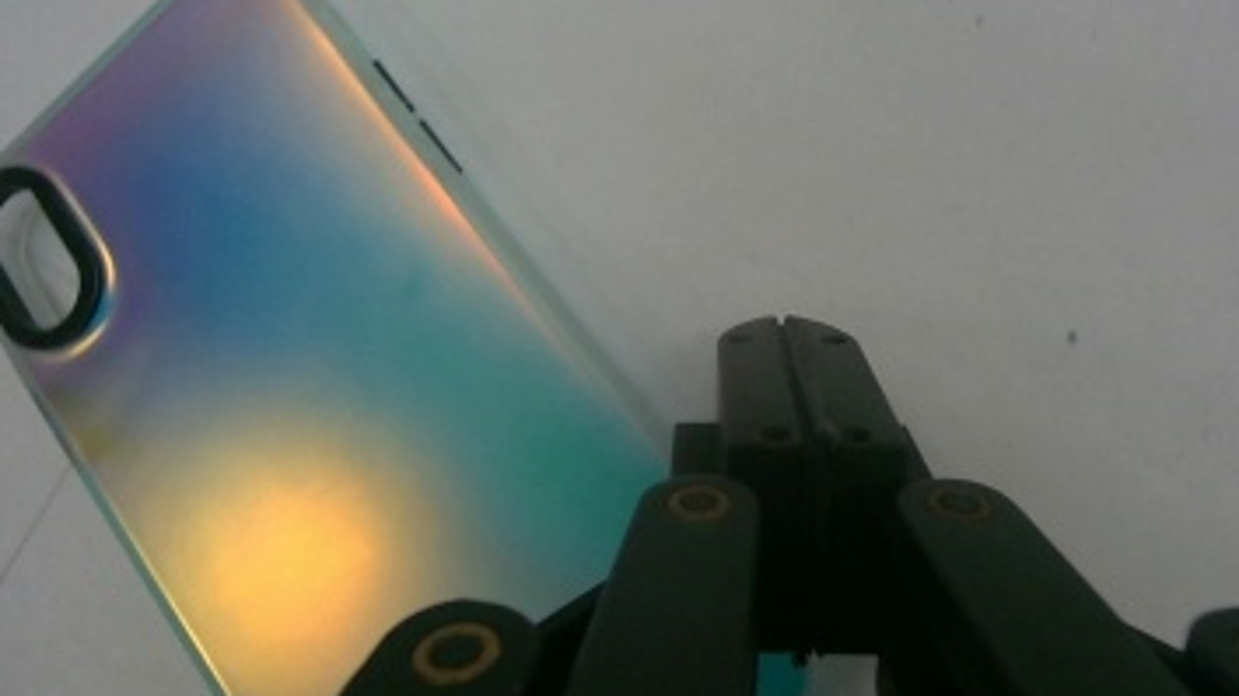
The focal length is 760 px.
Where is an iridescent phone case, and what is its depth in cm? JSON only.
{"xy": [362, 445], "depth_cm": 10.1}
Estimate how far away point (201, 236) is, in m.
0.110
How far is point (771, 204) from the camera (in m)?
0.116
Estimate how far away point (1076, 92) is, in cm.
11.1
